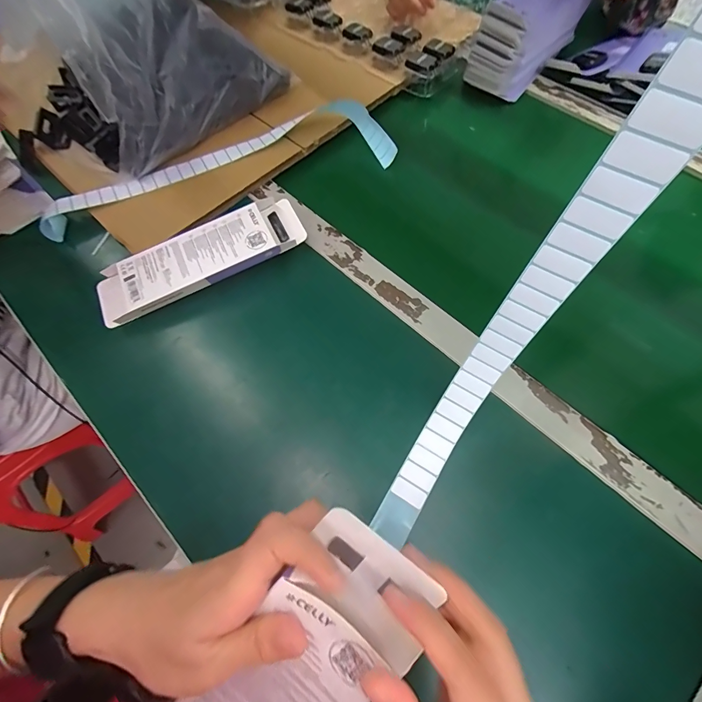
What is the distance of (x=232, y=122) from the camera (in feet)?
1.774

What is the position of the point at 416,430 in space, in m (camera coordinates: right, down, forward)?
(0.062, 0.076, 0.359)

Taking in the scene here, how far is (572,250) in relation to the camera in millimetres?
221

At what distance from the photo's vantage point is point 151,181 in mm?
503

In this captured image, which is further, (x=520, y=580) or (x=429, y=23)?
(x=429, y=23)

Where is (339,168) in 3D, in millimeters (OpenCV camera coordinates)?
(-18, -287, 597)

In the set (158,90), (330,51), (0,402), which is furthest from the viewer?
(330,51)

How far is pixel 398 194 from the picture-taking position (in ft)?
2.186

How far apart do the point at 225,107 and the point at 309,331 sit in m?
0.351

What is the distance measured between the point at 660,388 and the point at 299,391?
71.8 centimetres

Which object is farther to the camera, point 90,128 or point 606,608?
point 90,128

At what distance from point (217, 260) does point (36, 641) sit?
0.328 m

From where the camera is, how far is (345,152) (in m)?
0.582

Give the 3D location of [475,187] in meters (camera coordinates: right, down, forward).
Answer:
(0.223, -0.293, 0.677)

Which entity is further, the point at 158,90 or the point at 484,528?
the point at 158,90

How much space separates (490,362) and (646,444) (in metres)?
0.618

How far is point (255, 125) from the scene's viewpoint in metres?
0.568

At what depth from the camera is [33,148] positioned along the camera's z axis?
52.4 centimetres

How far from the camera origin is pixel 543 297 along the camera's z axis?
25.4 cm

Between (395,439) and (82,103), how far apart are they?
627mm

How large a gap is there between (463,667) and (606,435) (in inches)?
10.93

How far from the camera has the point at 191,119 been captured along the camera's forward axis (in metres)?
0.489

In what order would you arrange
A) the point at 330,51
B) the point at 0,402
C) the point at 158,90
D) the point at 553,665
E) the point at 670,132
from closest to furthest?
the point at 670,132 < the point at 553,665 < the point at 158,90 < the point at 0,402 < the point at 330,51
